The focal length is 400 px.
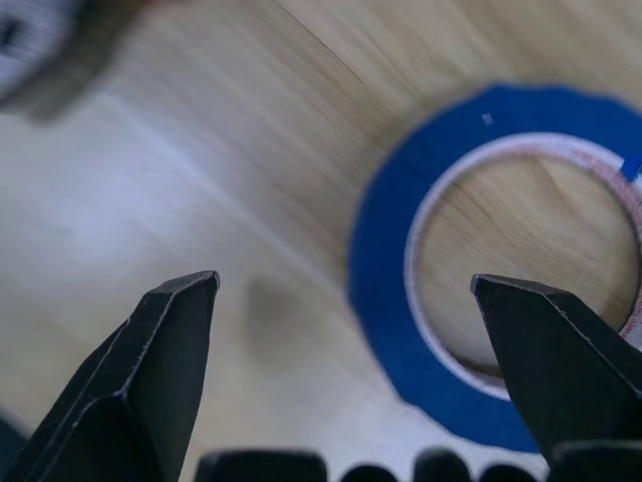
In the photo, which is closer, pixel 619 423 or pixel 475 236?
pixel 619 423

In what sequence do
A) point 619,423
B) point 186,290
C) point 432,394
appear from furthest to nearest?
point 432,394, point 186,290, point 619,423

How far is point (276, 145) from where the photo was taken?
0.434 ft

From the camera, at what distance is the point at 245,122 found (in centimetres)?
13.2

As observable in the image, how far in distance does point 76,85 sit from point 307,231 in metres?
0.089

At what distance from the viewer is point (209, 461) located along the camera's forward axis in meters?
0.052

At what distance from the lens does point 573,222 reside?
13.7 centimetres

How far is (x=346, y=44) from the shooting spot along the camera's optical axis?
0.439 feet

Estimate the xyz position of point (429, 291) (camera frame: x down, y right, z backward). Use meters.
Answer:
(0.016, 0.037, -0.131)

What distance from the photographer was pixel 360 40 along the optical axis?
0.440 feet

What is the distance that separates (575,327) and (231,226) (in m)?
0.098

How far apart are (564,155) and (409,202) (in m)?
0.058

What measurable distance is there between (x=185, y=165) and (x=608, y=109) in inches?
5.67

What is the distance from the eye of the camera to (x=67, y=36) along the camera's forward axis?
0.127 metres

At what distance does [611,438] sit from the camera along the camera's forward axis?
0.201 ft

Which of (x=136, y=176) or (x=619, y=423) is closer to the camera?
(x=619, y=423)

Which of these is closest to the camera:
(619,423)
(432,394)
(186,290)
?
(619,423)

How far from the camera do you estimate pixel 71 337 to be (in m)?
0.126

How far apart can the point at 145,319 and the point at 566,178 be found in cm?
13.9

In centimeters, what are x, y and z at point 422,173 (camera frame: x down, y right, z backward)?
(-2.2, 3.4, -12.9)

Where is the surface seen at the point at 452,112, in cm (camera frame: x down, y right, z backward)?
(-4.3, 4.5, -13.2)

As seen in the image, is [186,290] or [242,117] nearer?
[186,290]

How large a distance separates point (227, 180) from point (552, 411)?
0.351 ft
